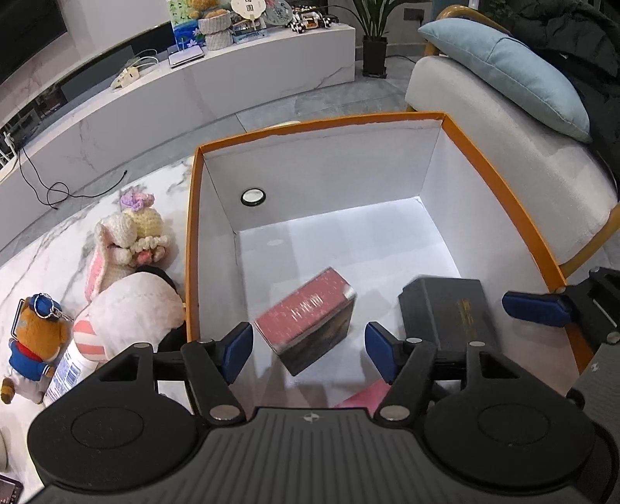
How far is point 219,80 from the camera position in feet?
3.203

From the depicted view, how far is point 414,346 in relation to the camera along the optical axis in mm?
98

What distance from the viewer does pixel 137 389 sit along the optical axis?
0.203 feet

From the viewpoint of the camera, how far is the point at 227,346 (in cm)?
10.5

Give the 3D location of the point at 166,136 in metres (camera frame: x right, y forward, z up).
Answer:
(-0.623, 1.062, 0.528)

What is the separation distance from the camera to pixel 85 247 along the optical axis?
0.302 m

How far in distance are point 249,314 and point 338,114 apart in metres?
1.071

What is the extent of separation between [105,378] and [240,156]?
187 mm

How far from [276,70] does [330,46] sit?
0.278 meters

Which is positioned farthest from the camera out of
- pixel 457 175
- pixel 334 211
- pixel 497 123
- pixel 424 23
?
pixel 424 23

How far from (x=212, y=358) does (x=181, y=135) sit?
1265 millimetres

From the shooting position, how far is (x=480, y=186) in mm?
193

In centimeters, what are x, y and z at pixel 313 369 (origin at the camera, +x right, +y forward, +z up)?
(0.3, 22.1, -8.9)

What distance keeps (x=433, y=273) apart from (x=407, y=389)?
212mm

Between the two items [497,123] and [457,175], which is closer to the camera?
[457,175]

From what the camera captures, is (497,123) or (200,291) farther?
(497,123)

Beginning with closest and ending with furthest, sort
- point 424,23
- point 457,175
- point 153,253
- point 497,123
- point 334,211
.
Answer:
1. point 457,175
2. point 153,253
3. point 334,211
4. point 497,123
5. point 424,23

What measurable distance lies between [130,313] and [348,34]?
1.384 meters

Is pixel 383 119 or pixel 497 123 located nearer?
pixel 383 119

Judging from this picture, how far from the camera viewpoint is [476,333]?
18.1 cm

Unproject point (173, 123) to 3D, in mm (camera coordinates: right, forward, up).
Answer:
(-578, 1031, 571)

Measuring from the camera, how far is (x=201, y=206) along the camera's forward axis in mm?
183

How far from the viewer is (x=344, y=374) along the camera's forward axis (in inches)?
8.56
